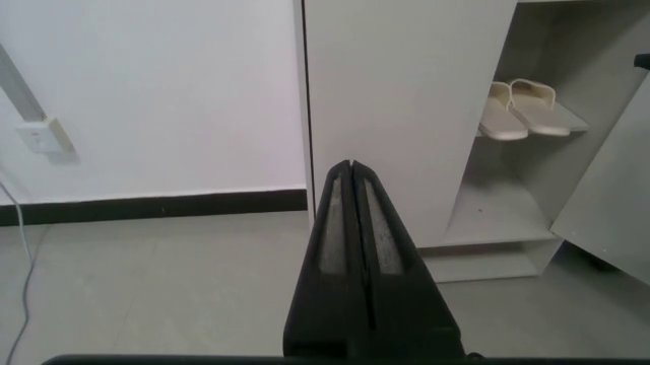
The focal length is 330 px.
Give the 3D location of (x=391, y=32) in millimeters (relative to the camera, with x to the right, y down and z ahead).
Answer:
(70, -151, 326)

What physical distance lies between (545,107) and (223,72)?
1.724 ft

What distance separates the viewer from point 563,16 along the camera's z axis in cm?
50.5

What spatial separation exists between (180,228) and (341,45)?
1.846ft

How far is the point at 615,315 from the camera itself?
23.21 inches

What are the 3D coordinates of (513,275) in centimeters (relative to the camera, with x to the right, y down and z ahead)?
(37.5, 17.5, 63.7)

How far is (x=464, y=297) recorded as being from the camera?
61.5cm

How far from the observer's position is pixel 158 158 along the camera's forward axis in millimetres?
659

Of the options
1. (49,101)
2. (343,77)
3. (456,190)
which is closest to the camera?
(343,77)

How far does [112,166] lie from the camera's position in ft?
2.176

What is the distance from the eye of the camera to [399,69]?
1.150ft

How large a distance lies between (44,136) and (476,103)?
71.3cm

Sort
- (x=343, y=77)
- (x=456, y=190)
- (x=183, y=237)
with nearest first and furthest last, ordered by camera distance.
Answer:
(x=343, y=77), (x=456, y=190), (x=183, y=237)

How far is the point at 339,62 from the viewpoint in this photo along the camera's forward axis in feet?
1.115

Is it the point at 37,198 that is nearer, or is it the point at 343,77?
the point at 343,77

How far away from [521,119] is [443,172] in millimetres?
151

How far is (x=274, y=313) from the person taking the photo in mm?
589

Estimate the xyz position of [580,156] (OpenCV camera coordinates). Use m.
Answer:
(0.387, -0.043, 0.485)

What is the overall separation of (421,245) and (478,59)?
0.304 meters

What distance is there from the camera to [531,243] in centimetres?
62.0

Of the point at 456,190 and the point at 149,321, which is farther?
the point at 149,321

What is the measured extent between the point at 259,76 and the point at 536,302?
653mm

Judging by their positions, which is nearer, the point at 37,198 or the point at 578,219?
the point at 578,219
